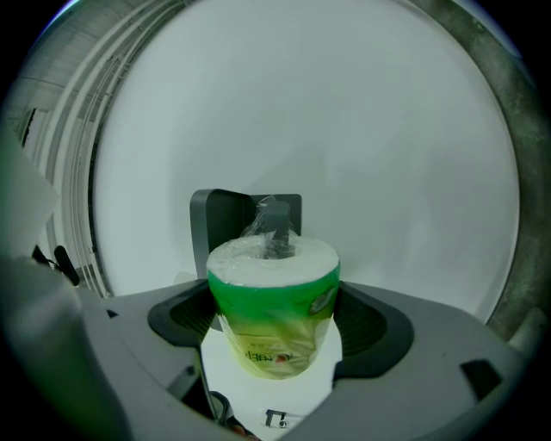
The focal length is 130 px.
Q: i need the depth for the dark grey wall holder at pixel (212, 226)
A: 11.4cm.
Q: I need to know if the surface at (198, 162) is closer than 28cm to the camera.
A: Yes.
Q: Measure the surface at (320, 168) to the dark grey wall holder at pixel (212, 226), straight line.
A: 15.5cm.
